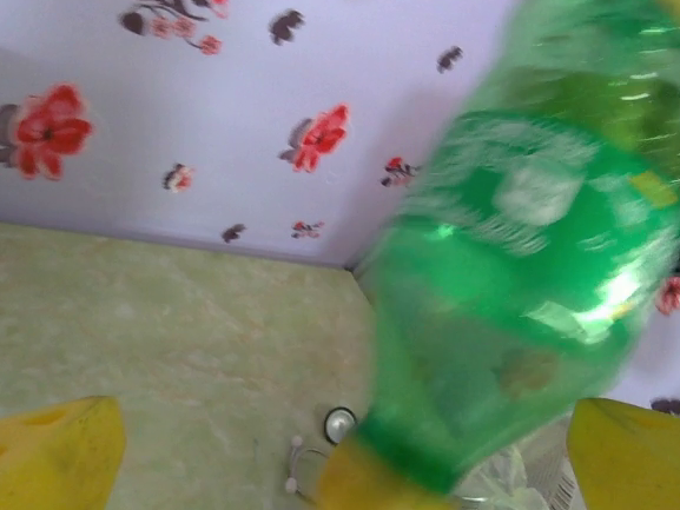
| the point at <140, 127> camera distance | 51.7 cm |
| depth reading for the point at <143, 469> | 40.8 cm |
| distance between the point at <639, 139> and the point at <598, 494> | 7.0 cm |
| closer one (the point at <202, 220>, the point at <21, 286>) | the point at <21, 286> |
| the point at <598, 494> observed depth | 8.5 cm |
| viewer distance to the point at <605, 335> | 9.5 cm |
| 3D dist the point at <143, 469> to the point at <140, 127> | 35.4 cm |
